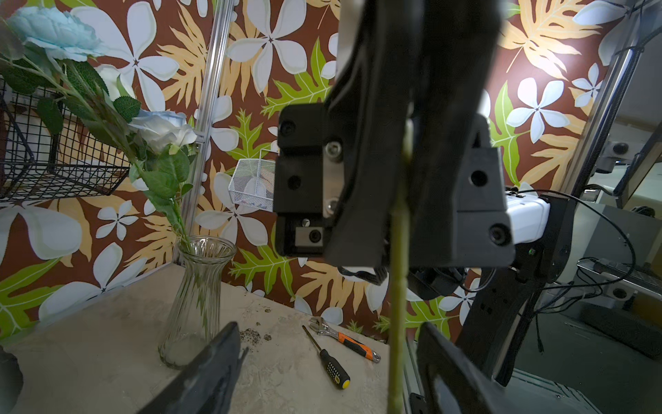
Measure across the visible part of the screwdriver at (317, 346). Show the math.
Physical size ≈ 19.1 cm
Endpoints: (302, 325), (347, 387)
Apparent size = √((347 - 302)² + (387 - 325)²) = 77 px
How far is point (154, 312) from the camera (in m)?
0.529
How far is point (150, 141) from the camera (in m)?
0.298
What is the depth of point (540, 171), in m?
0.601
